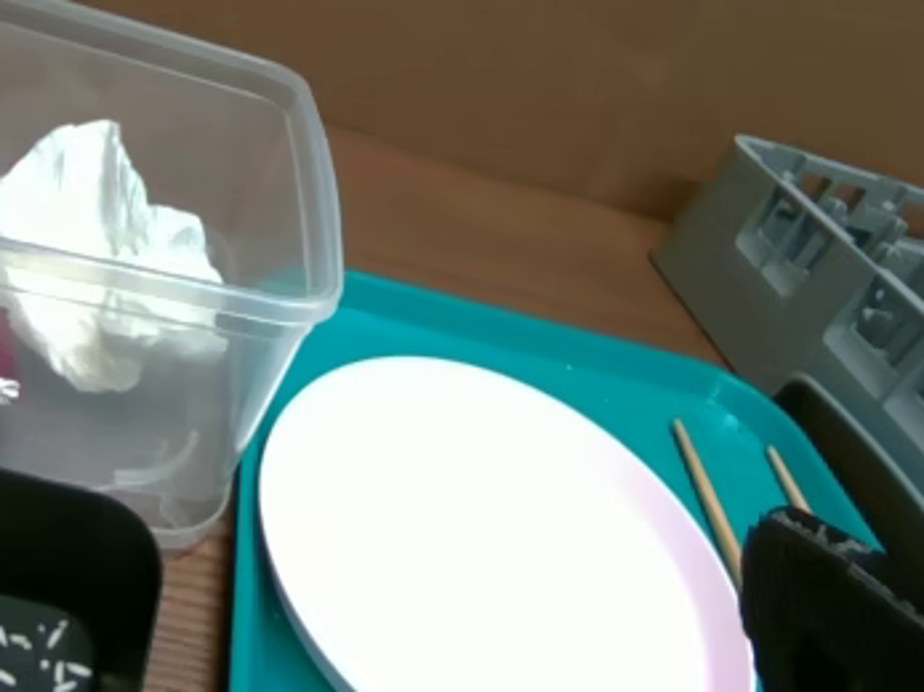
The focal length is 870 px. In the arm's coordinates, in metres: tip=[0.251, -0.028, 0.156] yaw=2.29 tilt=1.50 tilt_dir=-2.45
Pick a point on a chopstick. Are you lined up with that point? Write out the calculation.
Chopstick: at (680, 429)
Where the gripper would land if lowered vertically: below the picture
Offset right in the picture ≈ 0.242 m
Offset up in the picture ≈ 0.266 m
Picture right, in the arm's axes = (cos(yaw), sin(yaw)) = (cos(2.29), sin(2.29)) = (-0.659, 0.752)
Picture up, in the arm's axes = (-sin(yaw), cos(yaw)) = (-0.752, -0.659)
Move = offset right × picture right + offset up × picture up = 0.242 × (-0.659, 0.752) + 0.266 × (-0.752, -0.659) = (-0.360, 0.007) m
Goal = tip + move = (0.251, -0.028) + (-0.360, 0.007) = (-0.109, -0.021) m
Length of the move = √((-0.360)² + 0.007²) = 0.360 m
Lined up (within 0.02 m)? 0.360 ≥ 0.02, so no
